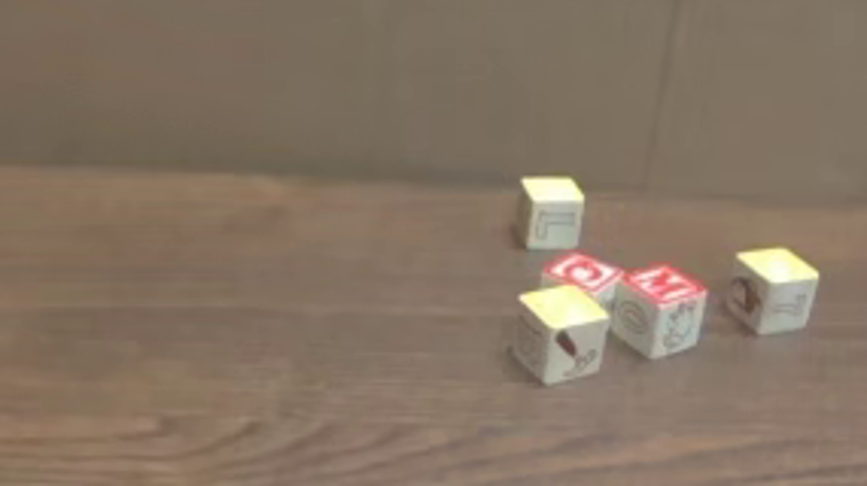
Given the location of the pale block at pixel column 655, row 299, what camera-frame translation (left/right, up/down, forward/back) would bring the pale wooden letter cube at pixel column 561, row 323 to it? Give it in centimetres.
Right: 4.6 centimeters; up: 1.1 centimeters; forward: 2.3 centimeters.

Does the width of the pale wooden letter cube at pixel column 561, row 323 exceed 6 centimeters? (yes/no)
No.

